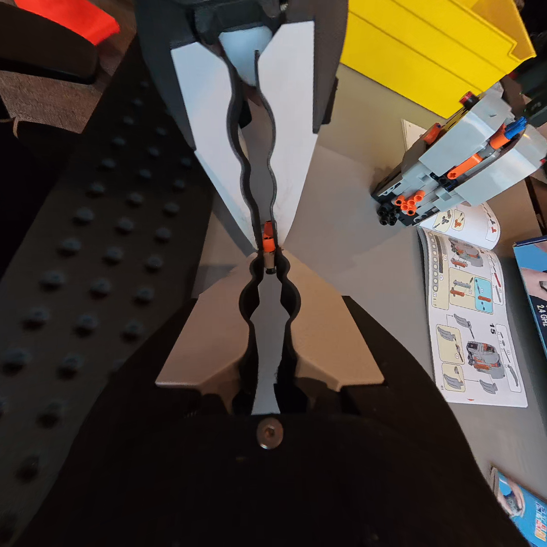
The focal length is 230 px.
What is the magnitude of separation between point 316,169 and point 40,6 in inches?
51.16

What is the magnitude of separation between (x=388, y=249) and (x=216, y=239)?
0.602 feet

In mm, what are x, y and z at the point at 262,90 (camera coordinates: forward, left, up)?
(106, 5, 84)

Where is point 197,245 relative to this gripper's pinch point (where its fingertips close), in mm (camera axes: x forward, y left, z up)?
(15, 54, 8)

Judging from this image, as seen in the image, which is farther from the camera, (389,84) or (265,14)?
(389,84)

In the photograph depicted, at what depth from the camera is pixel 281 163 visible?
117mm

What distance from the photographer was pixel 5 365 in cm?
11.5

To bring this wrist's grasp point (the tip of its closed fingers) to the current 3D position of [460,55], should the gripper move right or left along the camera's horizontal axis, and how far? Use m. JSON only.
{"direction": "right", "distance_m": 0.242}

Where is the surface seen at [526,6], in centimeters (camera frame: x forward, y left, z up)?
(190.7, -209.9, 222.2)

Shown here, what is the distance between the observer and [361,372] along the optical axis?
67 millimetres

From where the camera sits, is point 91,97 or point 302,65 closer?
point 302,65

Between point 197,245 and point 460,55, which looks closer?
point 197,245

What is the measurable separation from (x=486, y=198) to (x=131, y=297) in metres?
0.275

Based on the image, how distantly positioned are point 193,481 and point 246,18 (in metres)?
0.166

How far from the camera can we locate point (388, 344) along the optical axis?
75 millimetres

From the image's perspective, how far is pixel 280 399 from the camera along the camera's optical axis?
0.557 ft

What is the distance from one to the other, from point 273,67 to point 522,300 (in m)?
0.398

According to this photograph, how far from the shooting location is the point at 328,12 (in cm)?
9.3

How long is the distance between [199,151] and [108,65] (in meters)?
1.399

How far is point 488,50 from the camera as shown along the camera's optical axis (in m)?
0.285

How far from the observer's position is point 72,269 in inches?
5.34

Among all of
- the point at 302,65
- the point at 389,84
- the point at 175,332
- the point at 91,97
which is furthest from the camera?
the point at 91,97

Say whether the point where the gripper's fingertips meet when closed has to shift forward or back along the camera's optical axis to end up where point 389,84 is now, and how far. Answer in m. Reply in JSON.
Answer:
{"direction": "forward", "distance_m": 0.189}

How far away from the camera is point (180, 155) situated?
0.594 feet

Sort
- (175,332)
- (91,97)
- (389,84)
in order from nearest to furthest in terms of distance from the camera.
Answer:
(175,332) < (389,84) < (91,97)

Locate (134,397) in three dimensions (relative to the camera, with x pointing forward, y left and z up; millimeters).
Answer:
(61, 37, -33)

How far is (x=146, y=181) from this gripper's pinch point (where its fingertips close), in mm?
105
